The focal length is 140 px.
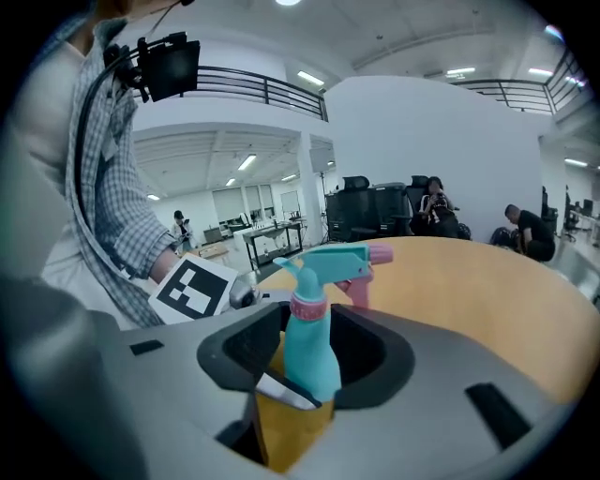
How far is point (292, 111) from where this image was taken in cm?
218.6

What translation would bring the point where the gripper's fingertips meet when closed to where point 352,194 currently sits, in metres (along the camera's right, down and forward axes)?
(0.548, -0.523, 1.363)

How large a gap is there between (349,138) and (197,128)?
276.6 centimetres

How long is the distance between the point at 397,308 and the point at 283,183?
5.134 metres

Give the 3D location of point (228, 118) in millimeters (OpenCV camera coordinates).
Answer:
(-1148, -1826, 1634)

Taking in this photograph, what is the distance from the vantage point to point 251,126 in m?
1.914

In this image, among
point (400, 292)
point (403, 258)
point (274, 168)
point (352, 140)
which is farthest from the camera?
point (274, 168)

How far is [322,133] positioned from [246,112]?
1.644m

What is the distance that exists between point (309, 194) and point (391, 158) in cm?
162.4

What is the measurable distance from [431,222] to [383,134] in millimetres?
1722

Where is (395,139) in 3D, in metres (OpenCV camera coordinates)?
(1.547, -1.645, 1.830)

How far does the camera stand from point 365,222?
60.03 inches

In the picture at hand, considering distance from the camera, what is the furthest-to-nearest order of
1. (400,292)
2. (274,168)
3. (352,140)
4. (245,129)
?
(274,168), (352,140), (245,129), (400,292)

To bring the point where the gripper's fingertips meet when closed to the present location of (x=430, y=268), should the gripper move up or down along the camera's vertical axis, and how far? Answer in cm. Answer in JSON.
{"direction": "down", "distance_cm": 3.7}

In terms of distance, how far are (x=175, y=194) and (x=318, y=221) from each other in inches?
191.74

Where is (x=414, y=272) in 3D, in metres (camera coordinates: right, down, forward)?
(0.309, 0.097, 0.324)

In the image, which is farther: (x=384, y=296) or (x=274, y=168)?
(x=274, y=168)

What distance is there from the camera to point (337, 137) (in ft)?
8.758

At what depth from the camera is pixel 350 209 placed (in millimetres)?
1528

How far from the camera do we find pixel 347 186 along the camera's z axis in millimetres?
1424

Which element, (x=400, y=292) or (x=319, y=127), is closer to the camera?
(x=400, y=292)

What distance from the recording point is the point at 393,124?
1.739 metres

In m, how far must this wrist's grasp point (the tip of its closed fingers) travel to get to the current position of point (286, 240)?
2.956

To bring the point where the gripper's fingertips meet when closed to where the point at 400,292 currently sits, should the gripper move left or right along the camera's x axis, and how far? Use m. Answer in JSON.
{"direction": "right", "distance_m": 0.227}

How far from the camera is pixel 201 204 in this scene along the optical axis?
169.94 inches

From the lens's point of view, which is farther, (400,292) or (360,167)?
(360,167)

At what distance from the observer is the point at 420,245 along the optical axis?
0.469 meters
